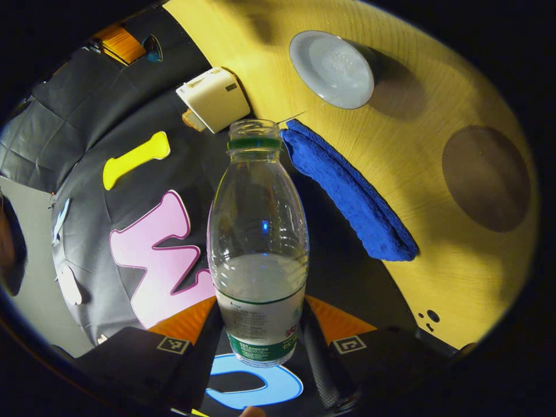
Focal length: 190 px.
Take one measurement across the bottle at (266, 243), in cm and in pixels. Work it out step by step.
Real size ≈ 5.5 cm
Opposite edges: (207, 243), (308, 243)
Apparent size = 308 - 207 = 101 px
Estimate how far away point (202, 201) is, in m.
0.45
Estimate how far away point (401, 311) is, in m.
0.30
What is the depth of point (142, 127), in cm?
59.1
